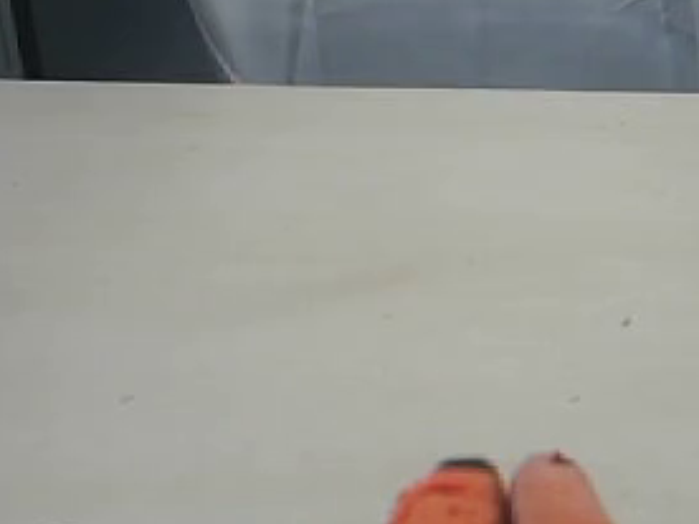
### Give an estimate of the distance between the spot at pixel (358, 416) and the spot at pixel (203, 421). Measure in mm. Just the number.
54

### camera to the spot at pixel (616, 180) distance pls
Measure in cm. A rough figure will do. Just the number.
59

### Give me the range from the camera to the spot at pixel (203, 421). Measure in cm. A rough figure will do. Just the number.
45

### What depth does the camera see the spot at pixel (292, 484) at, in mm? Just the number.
418

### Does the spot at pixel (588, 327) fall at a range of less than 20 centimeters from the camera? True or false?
false

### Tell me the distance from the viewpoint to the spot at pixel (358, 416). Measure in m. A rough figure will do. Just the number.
0.45

